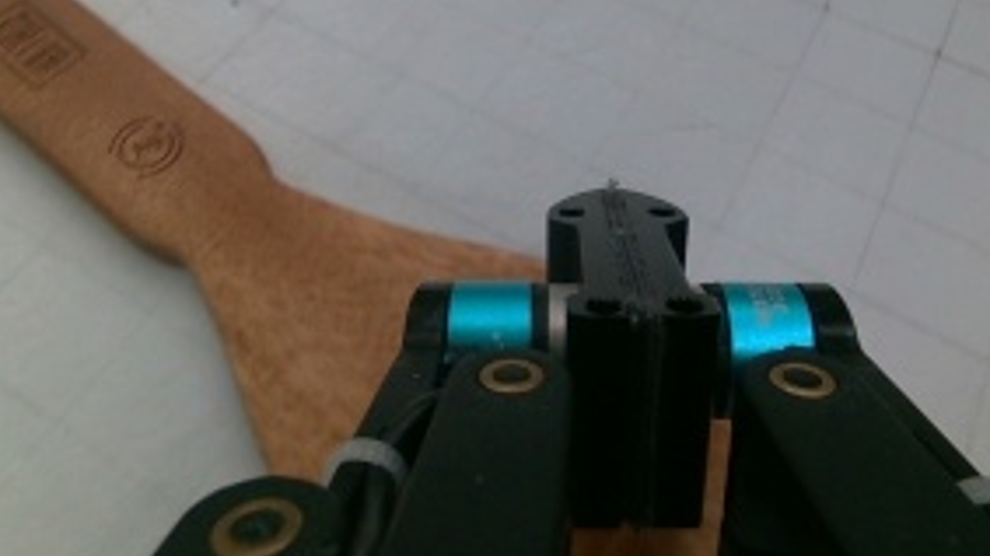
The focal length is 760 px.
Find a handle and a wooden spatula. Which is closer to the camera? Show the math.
Handle: at (145, 148), depth: about 12.7 cm
Wooden spatula: at (309, 271), depth: about 10.4 cm
Comparison: 10.4 < 12.7
Answer: wooden spatula
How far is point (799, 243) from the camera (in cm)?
12.8
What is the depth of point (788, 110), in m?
0.142
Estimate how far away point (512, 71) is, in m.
0.143
